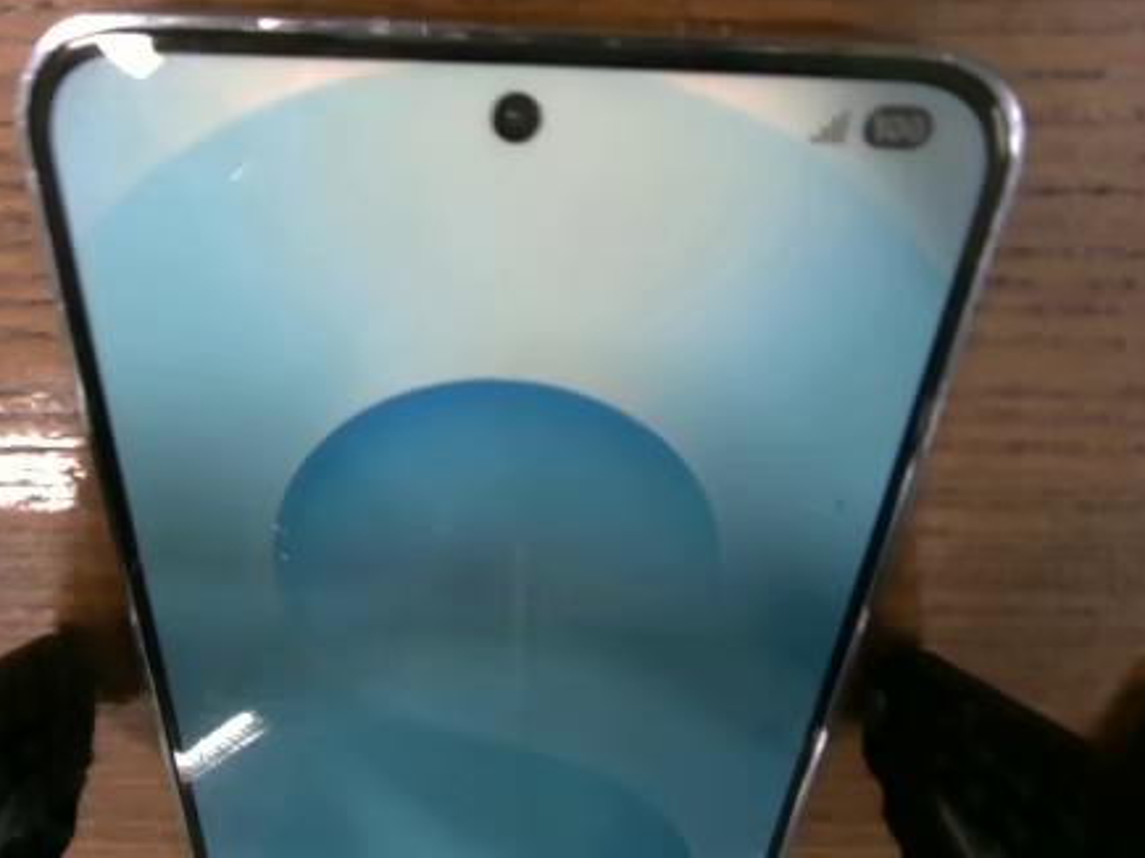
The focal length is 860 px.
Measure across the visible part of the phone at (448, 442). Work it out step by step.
Physical size ≈ 7.5 cm
Edge pixels: (89, 433), (918, 455)
Size in the image = sqrt((918 - 89)^2 + (455 - 433)^2) = 829 px
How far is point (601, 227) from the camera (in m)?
0.066
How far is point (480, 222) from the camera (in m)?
0.066
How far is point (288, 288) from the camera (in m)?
0.069
